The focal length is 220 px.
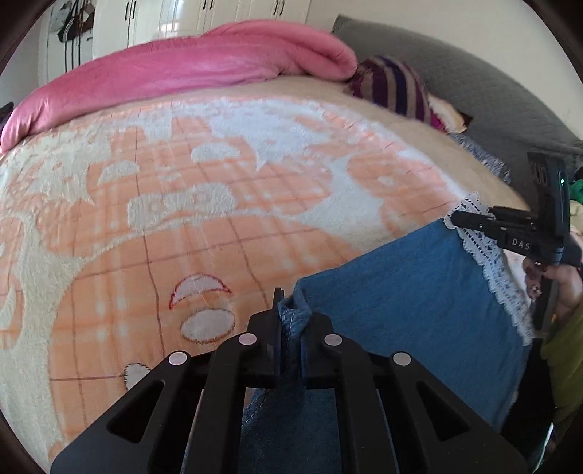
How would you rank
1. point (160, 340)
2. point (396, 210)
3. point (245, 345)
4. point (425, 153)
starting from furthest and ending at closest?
point (425, 153), point (396, 210), point (160, 340), point (245, 345)

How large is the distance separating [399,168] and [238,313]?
0.328m

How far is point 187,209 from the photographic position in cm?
18.8

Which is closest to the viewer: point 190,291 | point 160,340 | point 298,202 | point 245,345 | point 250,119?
point 245,345

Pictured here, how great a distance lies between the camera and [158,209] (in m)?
0.181

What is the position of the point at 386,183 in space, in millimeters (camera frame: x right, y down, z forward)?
(134, -79, 285)

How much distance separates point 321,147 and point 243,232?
0.690 feet

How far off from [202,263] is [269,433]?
12.3cm

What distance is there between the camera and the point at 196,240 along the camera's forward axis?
16.9 cm

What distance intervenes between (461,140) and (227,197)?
45.93 inches

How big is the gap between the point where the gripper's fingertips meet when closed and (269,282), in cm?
3.3

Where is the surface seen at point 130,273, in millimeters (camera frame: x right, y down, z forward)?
(-120, 24, 137)

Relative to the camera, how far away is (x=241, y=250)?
17.3cm

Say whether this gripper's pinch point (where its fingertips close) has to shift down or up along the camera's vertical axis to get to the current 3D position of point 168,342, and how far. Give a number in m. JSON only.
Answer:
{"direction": "down", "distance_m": 0.029}

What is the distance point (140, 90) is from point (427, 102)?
1112mm

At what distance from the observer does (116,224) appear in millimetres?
159

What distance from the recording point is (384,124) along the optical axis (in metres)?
0.545

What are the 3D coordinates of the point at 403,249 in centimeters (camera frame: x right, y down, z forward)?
(10.2, 0.8, 18.3)

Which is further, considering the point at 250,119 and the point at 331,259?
the point at 250,119

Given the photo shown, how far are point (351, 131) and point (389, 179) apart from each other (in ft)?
0.516

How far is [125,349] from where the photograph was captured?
0.103 m

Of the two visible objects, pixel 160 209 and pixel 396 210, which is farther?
pixel 396 210

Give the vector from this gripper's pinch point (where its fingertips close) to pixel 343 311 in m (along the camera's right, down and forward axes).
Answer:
(0.036, 0.012, 0.010)

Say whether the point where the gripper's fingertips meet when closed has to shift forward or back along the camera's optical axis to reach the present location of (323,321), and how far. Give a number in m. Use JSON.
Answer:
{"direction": "back", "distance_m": 0.039}

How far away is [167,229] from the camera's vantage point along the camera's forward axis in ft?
0.555

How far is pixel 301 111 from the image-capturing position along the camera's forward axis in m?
0.424
